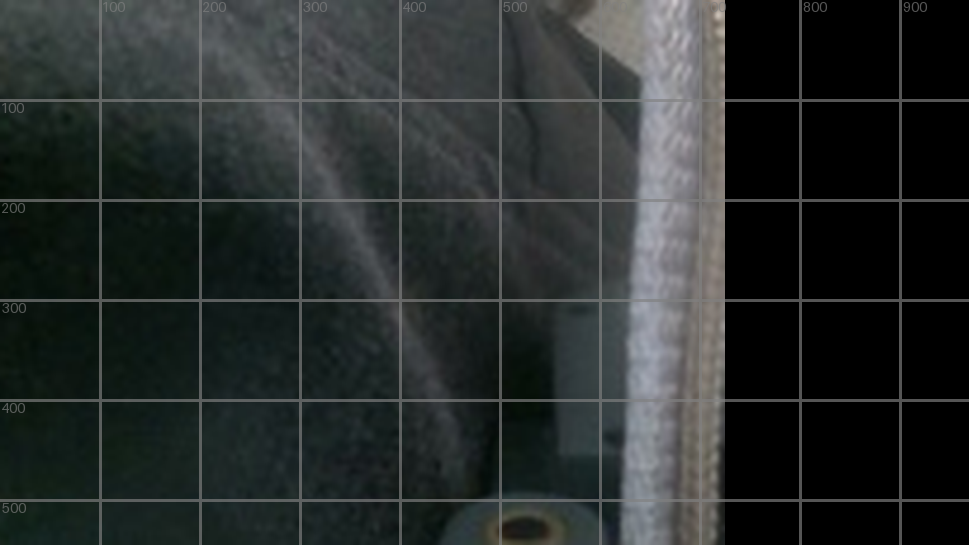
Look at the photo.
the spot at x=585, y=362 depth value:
8.7 centimeters.
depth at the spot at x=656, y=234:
7.4 centimeters.
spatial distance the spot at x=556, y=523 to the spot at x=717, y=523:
1.3 centimeters.
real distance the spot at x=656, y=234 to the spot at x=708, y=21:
1.6 centimeters.
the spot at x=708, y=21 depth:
7.3 centimeters.
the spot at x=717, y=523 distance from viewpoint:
7.2 centimeters.
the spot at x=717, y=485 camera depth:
7.2 centimeters.
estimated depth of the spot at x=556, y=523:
6.9 centimeters.
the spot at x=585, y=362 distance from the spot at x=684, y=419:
1.6 centimeters.
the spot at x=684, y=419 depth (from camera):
7.3 centimeters.
